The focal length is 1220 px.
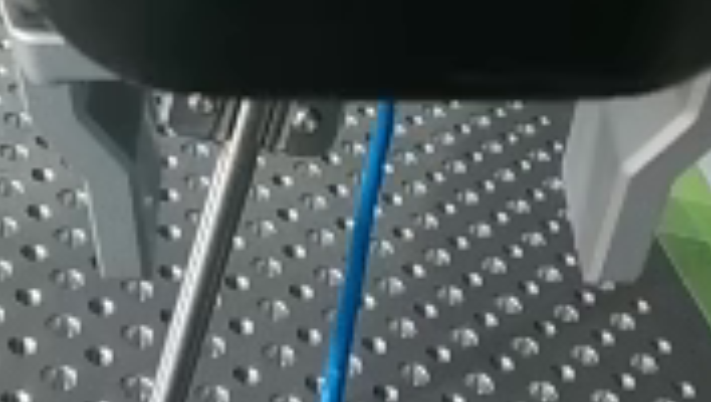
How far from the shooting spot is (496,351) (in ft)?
1.212

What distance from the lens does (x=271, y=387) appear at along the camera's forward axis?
0.327 metres

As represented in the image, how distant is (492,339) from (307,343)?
0.202ft

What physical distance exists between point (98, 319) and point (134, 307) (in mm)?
12

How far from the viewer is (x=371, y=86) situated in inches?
3.86

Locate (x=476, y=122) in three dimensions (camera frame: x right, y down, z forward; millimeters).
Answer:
(48, -32, 494)

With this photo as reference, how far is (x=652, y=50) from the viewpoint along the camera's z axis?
0.097m

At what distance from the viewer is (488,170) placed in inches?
18.20

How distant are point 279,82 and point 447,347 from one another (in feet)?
0.899

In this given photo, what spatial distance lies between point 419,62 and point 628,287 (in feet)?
1.116

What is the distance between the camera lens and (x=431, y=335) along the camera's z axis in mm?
367

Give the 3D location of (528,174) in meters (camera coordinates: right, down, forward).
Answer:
(0.066, -0.010, 0.469)

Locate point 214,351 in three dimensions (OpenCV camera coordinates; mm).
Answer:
(-39, 42, 338)

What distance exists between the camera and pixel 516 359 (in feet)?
1.212

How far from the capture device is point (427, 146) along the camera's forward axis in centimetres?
46.6

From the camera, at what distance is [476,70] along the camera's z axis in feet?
0.319
